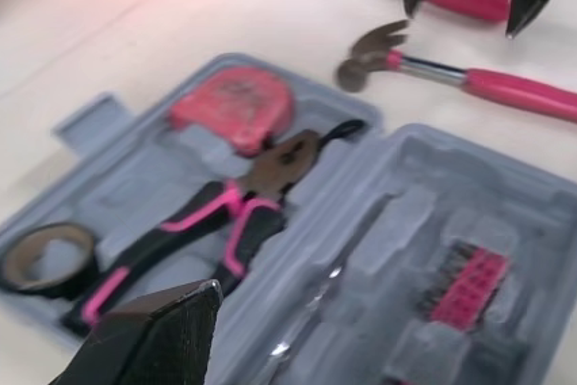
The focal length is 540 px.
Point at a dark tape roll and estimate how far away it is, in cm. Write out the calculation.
Position in the image: (15, 277)
Edges: (3, 256), (96, 262)
Size in the image = √((96 - 3)² + (262 - 256)²) = 93 px
Real size ≈ 4.5 cm
Distance from the camera = focal length · real size / size in the image = 540 · 4.5 / 93 = 26.1 cm
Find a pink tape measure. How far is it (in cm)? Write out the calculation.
Position in the image: (243, 102)
Edges: (194, 89), (287, 126)
Size in the image = √((287 - 194)² + (126 - 89)²) = 100 px
Real size ≈ 6.1 cm
Distance from the camera = focal length · real size / size in the image = 540 · 6.1 / 100 = 32.9 cm
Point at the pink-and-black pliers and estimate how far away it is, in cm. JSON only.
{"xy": [249, 202], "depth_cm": 27.2}
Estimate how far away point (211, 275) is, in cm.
25.1
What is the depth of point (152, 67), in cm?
36.4
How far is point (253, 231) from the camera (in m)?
0.263
